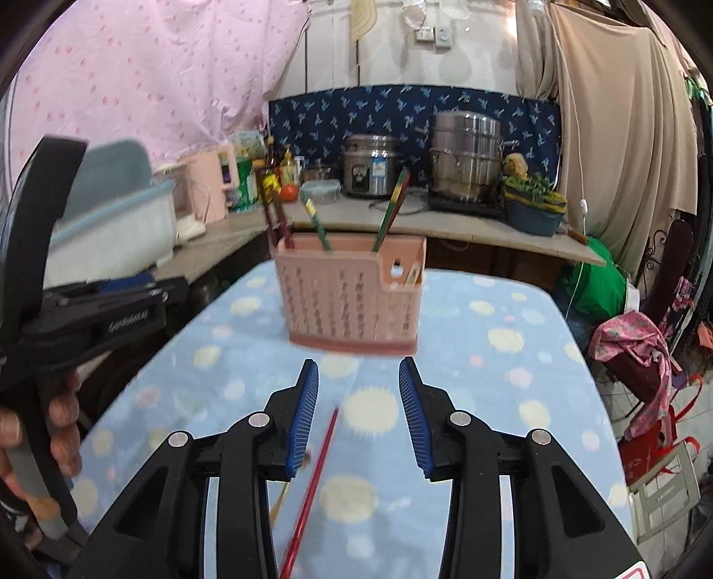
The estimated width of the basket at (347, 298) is 18 centimeters.
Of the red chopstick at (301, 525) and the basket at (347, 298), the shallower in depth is the red chopstick.
